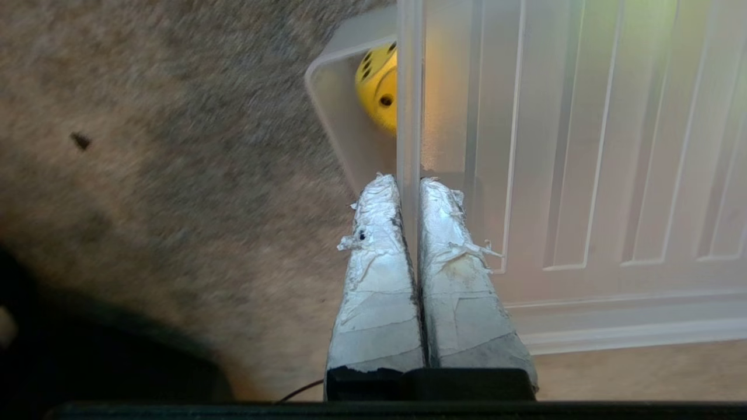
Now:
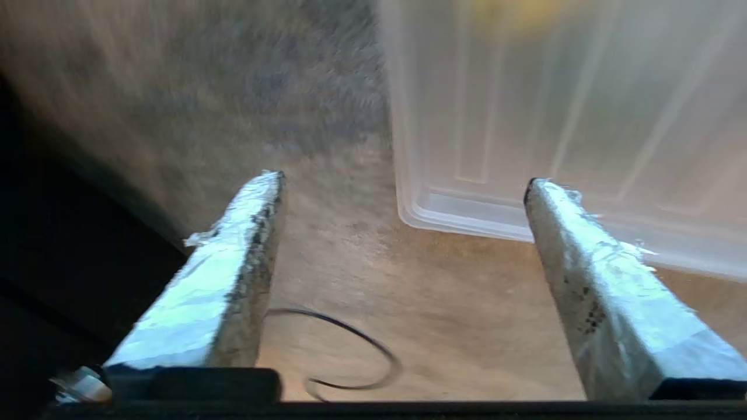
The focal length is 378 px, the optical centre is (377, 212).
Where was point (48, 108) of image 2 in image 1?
[63, 277]
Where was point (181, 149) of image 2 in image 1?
[191, 274]
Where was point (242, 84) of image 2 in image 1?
[233, 209]
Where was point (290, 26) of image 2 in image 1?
[263, 158]
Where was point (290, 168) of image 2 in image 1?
[290, 260]
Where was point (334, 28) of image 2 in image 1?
[297, 150]
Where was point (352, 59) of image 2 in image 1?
[317, 167]
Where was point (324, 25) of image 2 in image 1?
[289, 151]
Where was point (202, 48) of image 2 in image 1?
[194, 192]
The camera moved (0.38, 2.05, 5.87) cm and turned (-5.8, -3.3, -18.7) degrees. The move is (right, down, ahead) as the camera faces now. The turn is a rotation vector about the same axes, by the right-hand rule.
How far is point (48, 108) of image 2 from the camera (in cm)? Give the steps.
In image 1: (63, 277)
Lens distortion: small
Without the rotation = (63, 277) rotated by (5.8, 3.3, 18.7) degrees = (100, 141)
Shift in x = 100 - 48 = 52 px
Pixels from centre = 100 - 377 = -277 px
Depth = (focal length * move right - pixels from centre * move ahead) / shift = (378 * 0.38 - (-277) * 5.87) / 52 = (143.64 - (-1625.99)) / 52 = 1769.63 / 52 = 34.0 cm
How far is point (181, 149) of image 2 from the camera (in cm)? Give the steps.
In image 1: (191, 274)
Lens distortion: small
Without the rotation = (191, 274) rotated by (5.8, 3.3, 18.7) degrees = (214, 177)
Shift in x = 214 - 181 = 33 px
Pixels from centre = 214 - 377 = -163 px
Depth = (focal length * move right - pixels from centre * move ahead) / shift = (378 * 0.38 - (-163) * 5.87) / 33 = (143.64 - (-956.81)) / 33 = 1100.45 / 33 = 33.3 cm
